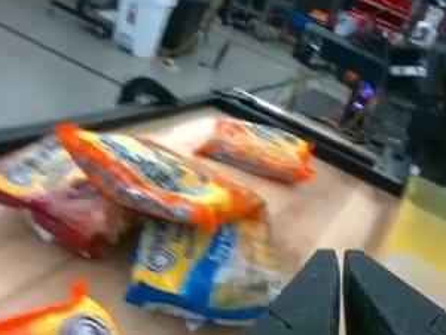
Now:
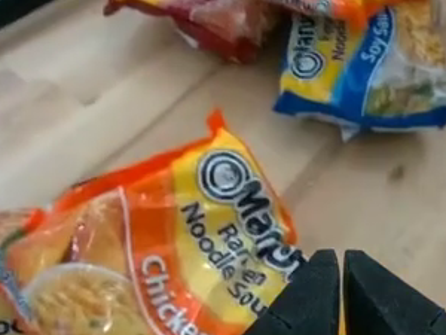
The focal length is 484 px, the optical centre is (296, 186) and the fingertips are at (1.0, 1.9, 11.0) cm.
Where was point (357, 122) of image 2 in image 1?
[202, 315]
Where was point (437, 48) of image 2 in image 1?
[272, 256]
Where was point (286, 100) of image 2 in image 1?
[139, 290]
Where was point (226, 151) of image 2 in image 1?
[89, 315]
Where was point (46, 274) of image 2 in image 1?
out of view
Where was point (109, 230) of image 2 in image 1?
out of view
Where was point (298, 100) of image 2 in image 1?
[151, 290]
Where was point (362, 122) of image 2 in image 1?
[207, 315]
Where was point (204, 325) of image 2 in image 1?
out of view
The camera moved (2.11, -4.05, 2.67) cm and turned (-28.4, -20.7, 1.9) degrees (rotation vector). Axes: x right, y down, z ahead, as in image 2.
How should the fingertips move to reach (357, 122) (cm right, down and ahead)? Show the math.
Match in image 1: (202, 315)
Lens distortion: small
Corrected for the turn = (202, 315) rotated by (28.4, 20.7, -1.9) degrees = (383, 67)
Parallax in y = 67 − 122 = -55 px
Pixels from centre = 67 − 186 = -119 px
Depth = (focal length × move down − pixels from centre × move ahead) / parallax = (484 × (-4.05) − (-119) × 2.67) / (-55) = (-1960.2 − (-317.73)) / (-55) = -1642.47 / (-55) = 29.9 cm
Right of the camera = (x − centre x) × depth / focal length = (357 − 296) × 29.9 / 484 = 3.8 cm
Down from the camera = (y − centre y) × depth / focal length = (122 − 186) × 29.9 / 484 = -4.0 cm
Offset = (right, down, depth) − fingertips = (3.8, -4.0, 29.9) − (1.0, 1.9, 11.0) = (2.8, -5.9, 18.9) cm
Between the fingers? no
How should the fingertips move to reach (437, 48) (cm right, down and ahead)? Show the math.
Match in image 1: (272, 256)
Lens distortion: small
Corrected for the turn = (272, 256) rotated by (28.4, 20.7, -1.9) degrees = (458, 0)
Parallax in y = 0 − 48 = -48 px
Pixels from centre = 0 − 186 = -186 px
Depth = (focal length × move down − pixels from centre × move ahead) / parallax = (484 × (-4.05) − (-186) × 2.67) / (-48) = (-1960.2 − (-496.62)) / (-48) = -1463.58 / (-48) = 30.5 cm
Right of the camera = (x − centre x) × depth / focal length = (437 − 296) × 30.5 / 484 = 8.9 cm
Down from the camera = (y − centre y) × depth / focal length = (48 − 186) × 30.5 / 484 = -8.7 cm
Offset = (right, down, depth) − fingertips = (8.9, -8.7, 30.5) − (1.0, 1.9, 11.0) = (7.9, -10.6, 19.5) cm
Between the fingers? no
